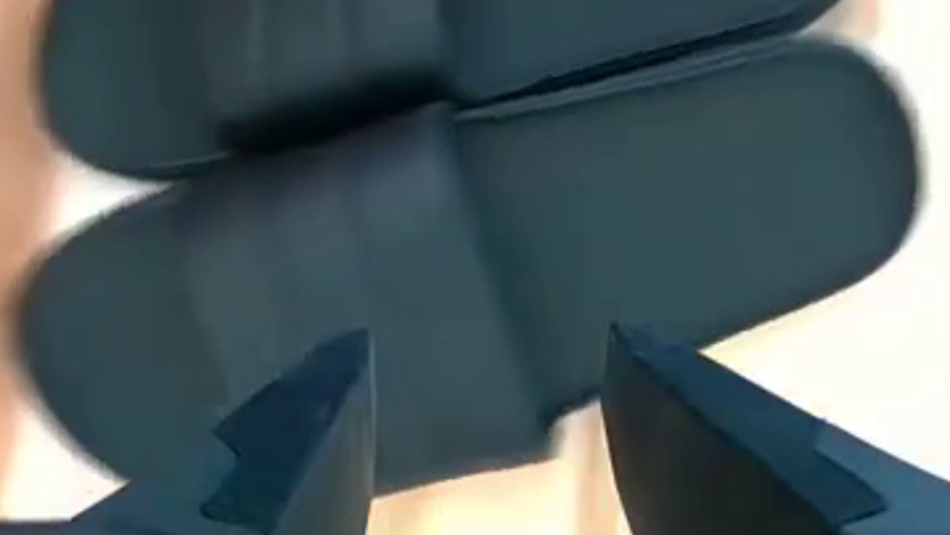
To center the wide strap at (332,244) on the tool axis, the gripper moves 3.1 centimeters left and 2.2 centimeters down.
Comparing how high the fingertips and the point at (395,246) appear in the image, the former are lower.
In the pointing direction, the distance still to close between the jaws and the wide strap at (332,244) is 9.5 centimeters.
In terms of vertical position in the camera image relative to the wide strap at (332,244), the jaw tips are further down.
